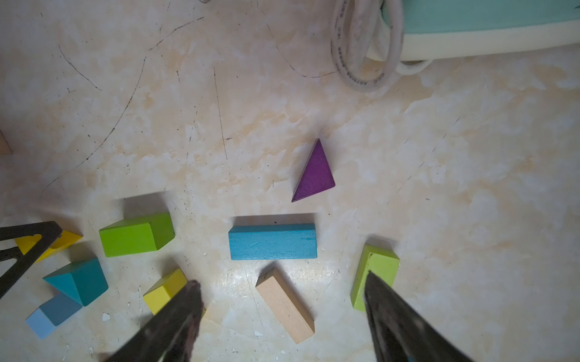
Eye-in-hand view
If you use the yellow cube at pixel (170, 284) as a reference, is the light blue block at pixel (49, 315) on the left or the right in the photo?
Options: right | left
left
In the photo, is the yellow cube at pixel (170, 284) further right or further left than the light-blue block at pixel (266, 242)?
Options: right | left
left
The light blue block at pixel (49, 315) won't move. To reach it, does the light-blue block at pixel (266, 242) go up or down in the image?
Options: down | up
down
